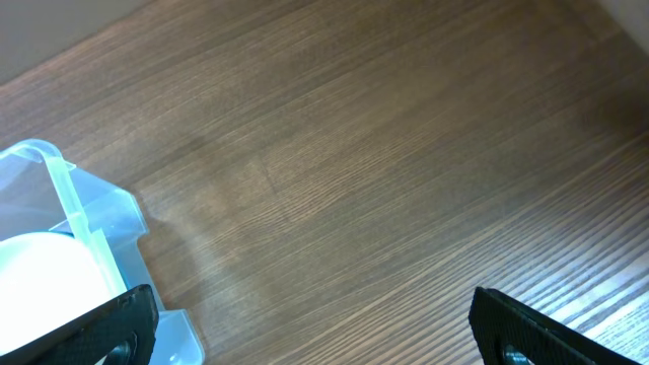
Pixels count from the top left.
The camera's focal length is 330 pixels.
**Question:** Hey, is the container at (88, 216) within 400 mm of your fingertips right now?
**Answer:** Yes.

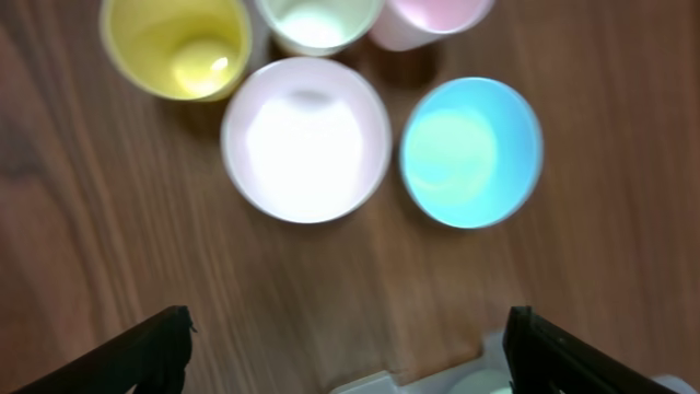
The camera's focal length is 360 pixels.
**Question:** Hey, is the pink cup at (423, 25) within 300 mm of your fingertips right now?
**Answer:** Yes.

